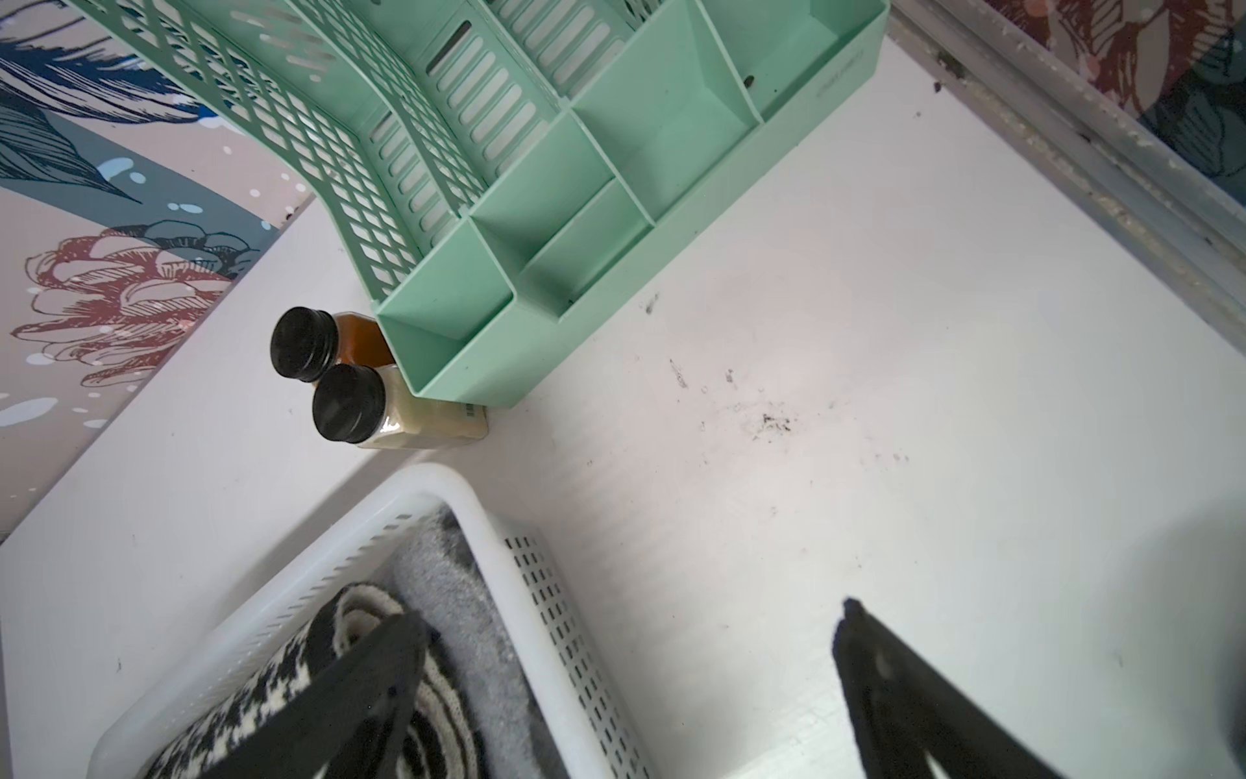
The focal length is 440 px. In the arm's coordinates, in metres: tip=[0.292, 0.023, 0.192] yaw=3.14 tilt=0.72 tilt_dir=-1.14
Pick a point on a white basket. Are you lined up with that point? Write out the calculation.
White basket: pixel (322, 561)
Spot straight below the gripper: (731, 529)
Offset right in the picture ≈ -0.208 m
Offset up in the picture ≈ -0.014 m
Picture right, in the arm's axes = (cos(yaw), sin(yaw)) = (cos(3.14), sin(3.14)) = (-1.000, 0.002)
Picture up, in the arm's axes = (-sin(yaw), cos(yaw)) = (-0.002, -1.000)
Move = offset right · picture right + offset up · picture up = -0.208 · (-1.000, 0.002) + (-0.014) · (-0.002, -1.000) = (0.208, 0.014) m
Goal = tip + move = (0.292, 0.023) + (0.208, 0.014) = (0.500, 0.037) m
Distance to move = √(0.208² + 0.014²) = 0.208 m
Lined up (within 0.02 m)? 0.208 ≥ 0.02, so no
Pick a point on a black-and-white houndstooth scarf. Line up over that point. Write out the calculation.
Black-and-white houndstooth scarf: pixel (439, 744)
Spot straight below the gripper: (731, 529)
Offset right in the picture ≈ -0.146 m
Offset up in the picture ≈ -0.101 m
Picture right, in the arm's axes = (cos(yaw), sin(yaw)) = (cos(3.14), sin(3.14)) = (-1.000, 0.002)
Picture up, in the arm's axes = (-sin(yaw), cos(yaw)) = (-0.002, -1.000)
Move = offset right · picture right + offset up · picture up = -0.146 · (-1.000, 0.002) + (-0.101) · (-0.002, -1.000) = (0.146, 0.101) m
Goal = tip + move = (0.292, 0.023) + (0.146, 0.101) = (0.438, 0.124) m
Distance to move = √(0.146² + 0.101²) = 0.178 m
Already lined up (within 0.02 m)? 0.178 ≥ 0.02, so no
